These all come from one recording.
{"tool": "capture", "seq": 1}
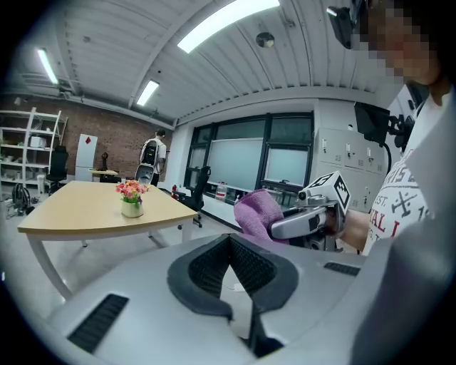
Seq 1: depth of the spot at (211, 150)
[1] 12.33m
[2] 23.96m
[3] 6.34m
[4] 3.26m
[4] 3.26m
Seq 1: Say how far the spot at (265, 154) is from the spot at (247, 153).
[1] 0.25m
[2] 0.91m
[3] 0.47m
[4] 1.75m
[3] 0.47m
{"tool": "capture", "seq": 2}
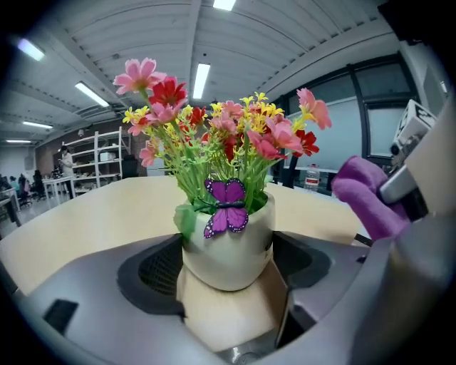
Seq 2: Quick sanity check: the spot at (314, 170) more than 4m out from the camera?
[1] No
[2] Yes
[1] No
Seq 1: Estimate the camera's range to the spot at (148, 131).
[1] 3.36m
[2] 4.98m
[1] 3.36m
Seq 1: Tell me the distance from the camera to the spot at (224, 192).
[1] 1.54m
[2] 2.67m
[2] 2.67m
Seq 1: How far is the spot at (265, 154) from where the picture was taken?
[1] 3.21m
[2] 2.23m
[2] 2.23m
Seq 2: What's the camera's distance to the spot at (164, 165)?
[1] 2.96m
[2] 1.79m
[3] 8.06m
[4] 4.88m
[1] 2.96m
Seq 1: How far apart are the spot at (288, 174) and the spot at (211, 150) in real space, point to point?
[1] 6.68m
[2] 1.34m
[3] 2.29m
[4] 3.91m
[3] 2.29m
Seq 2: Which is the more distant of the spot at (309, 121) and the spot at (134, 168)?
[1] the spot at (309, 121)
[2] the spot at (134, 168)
[2] the spot at (134, 168)
